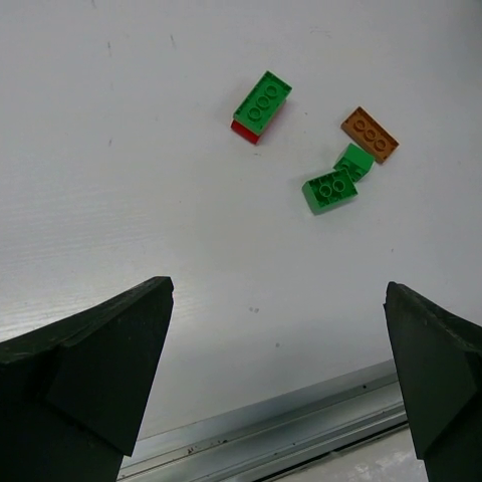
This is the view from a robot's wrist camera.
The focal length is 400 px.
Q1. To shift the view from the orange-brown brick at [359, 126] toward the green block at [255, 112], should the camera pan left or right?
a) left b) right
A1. a) left

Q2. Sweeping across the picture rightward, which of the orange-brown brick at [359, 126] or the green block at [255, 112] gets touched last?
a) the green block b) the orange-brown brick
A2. b) the orange-brown brick

